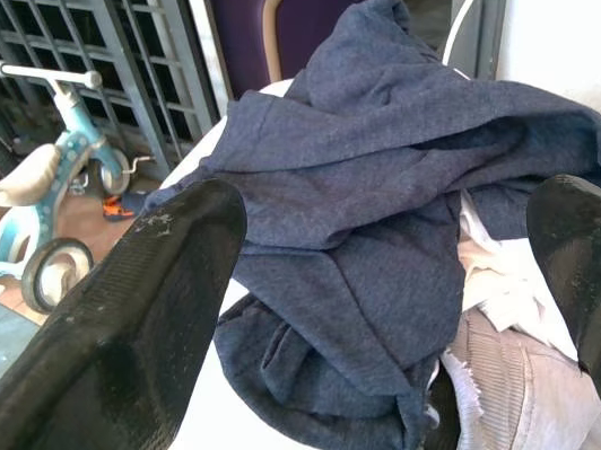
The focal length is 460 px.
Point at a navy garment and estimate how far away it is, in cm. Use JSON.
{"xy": [391, 168], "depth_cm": 20.4}
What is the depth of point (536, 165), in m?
0.202
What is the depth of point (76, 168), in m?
1.073
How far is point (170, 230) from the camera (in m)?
0.071
